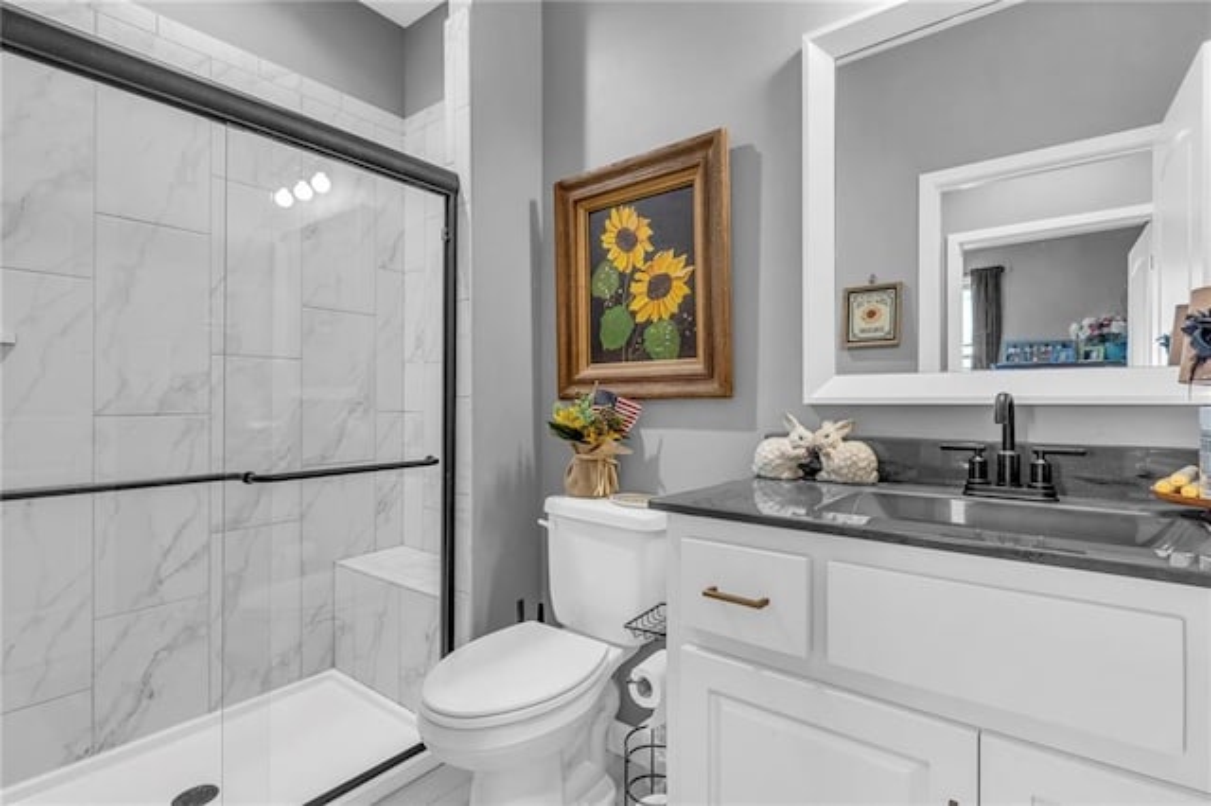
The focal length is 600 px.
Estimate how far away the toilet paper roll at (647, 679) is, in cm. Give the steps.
Opposite edges: (660, 649), (654, 709)
Real size ~ 13.9 cm
Size in the image = sqrt((660 - 654)**2 + (709 - 649)**2) = 60 px
Depth = focal length * real size / size in the image = 600 * 13.9 / 60 = 139.0 cm
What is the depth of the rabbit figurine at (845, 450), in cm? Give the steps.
Opposite edges: (817, 455), (877, 455)
Real size ~ 13.4 cm
Size in the image = 877 - 817 = 60 px
Depth = focal length * real size / size in the image = 600 * 13.4 / 60 = 134.0 cm
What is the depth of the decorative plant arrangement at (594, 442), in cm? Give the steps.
Opposite edges: (593, 387), (593, 498)
Real size ~ 31.8 cm
Size in the image = 498 - 387 = 111 px
Depth = focal length * real size / size in the image = 600 * 31.8 / 111 = 171.9 cm
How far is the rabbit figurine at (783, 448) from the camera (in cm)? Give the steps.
Opposite edges: (787, 413), (787, 480)
Real size ~ 15.5 cm
Size in the image = 480 - 413 = 67 px
Depth = focal length * real size / size in the image = 600 * 15.5 / 67 = 138.8 cm
